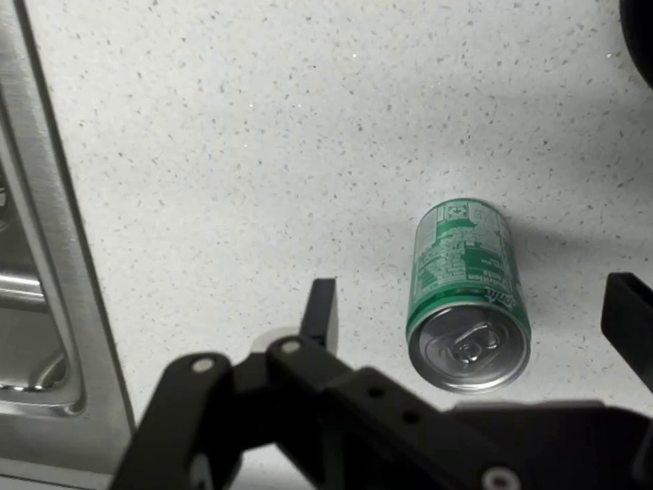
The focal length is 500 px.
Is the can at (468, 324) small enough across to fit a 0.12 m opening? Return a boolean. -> True
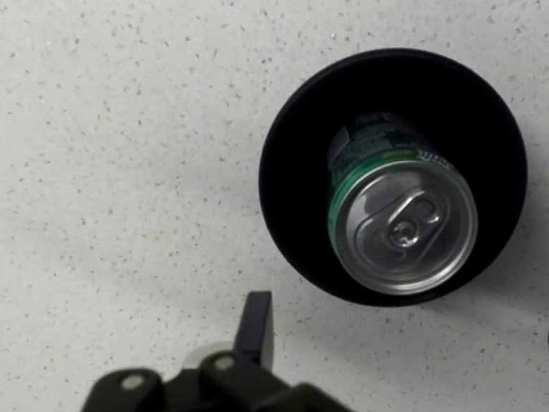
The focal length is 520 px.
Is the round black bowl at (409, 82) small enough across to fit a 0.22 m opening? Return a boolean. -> True
